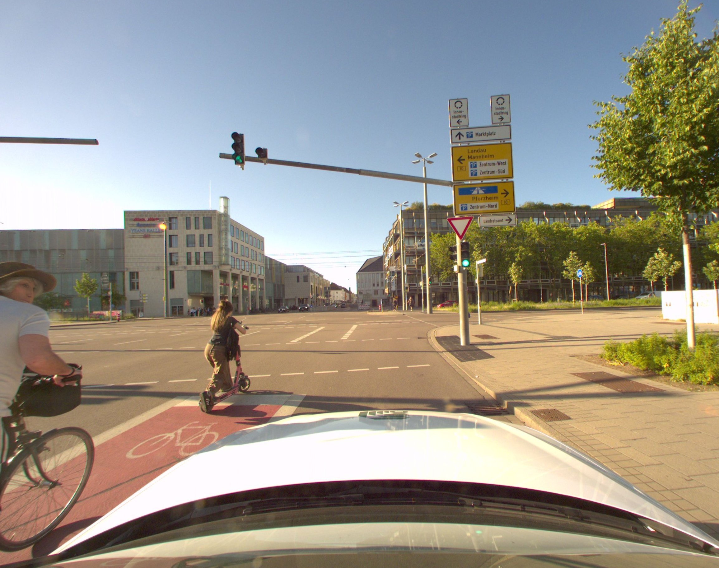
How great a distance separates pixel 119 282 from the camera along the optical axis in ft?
205

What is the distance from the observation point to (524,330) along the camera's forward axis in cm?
1214

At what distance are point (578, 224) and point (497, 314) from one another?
59221 millimetres

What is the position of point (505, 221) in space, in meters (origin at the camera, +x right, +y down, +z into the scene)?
(4.60, -1.91, 9.22)

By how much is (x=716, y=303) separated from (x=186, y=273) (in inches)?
2780

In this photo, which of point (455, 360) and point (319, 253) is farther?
point (319, 253)

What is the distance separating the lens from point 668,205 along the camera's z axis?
5.41 m

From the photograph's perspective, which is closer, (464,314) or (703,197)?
(703,197)

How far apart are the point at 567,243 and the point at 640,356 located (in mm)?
57855

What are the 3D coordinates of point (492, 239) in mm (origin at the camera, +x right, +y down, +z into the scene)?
(25623, -8265, 56528)

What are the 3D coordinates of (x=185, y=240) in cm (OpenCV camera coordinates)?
(-3416, -831, 6300)

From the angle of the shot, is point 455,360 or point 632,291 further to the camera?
point 632,291

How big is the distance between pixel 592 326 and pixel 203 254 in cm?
6548

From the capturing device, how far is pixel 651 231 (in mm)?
55260

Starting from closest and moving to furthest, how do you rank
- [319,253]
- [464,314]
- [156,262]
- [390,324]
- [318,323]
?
[390,324] → [318,323] → [464,314] → [319,253] → [156,262]

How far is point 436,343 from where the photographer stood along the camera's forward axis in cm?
996

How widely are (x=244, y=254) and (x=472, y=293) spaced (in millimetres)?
55191

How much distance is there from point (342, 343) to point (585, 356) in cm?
713

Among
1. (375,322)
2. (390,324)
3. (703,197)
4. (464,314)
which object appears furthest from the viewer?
(464,314)

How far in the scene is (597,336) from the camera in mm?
9286

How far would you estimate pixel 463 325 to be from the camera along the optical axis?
16.2 metres

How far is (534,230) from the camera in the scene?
51651 mm

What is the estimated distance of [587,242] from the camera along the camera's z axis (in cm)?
5795
